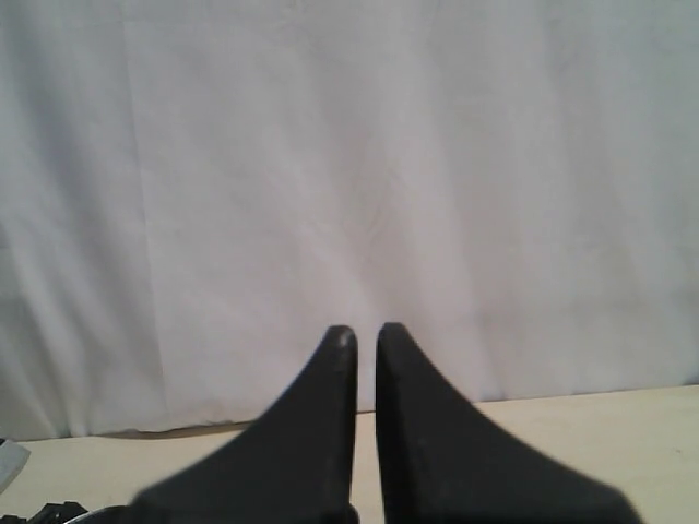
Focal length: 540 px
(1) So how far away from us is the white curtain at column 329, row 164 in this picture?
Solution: about 68.0 cm
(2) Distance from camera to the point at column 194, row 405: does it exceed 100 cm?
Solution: nope
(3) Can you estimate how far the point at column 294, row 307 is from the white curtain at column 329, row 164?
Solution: about 19.3 cm
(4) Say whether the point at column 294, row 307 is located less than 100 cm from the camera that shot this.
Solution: yep
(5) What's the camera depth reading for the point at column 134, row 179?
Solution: about 71.5 cm
